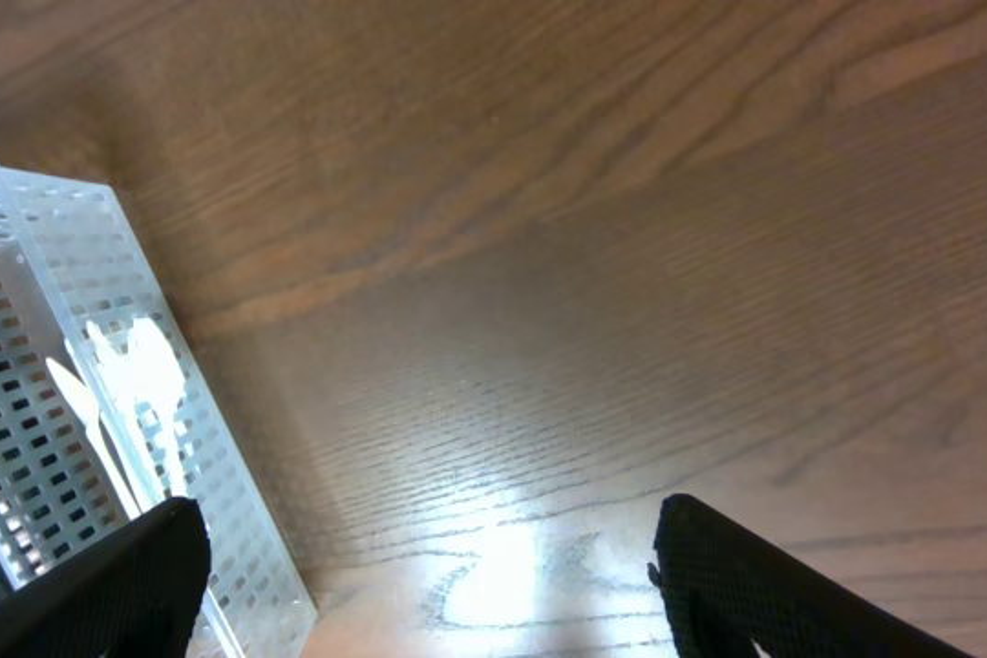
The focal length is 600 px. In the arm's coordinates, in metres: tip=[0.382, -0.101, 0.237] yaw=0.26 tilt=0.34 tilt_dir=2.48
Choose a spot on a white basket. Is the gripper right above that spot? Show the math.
White basket: pixel (0, 275)
Where the gripper would land: (516, 321)
Offset right in the picture: about -0.343 m
Offset up in the picture: about 0.020 m
Picture right, in the arm's axes = (cos(yaw), sin(yaw)) = (cos(0.26), sin(0.26)) = (0.966, 0.257)
Picture up, in the arm's axes = (-sin(yaw), cos(yaw)) = (-0.257, 0.966)
Move = offset right * picture right + offset up * picture up = -0.343 * (0.966, 0.257) + 0.020 * (-0.257, 0.966) = (-0.336, -0.069) m
Target = tip + move = (0.382, -0.101) + (-0.336, -0.069) = (0.046, -0.170) m
Length of the move = sqrt((-0.336)^2 + (-0.069)^2) = 0.343 m
Lined up (within 0.02 m)? 0.343 >= 0.02, so no
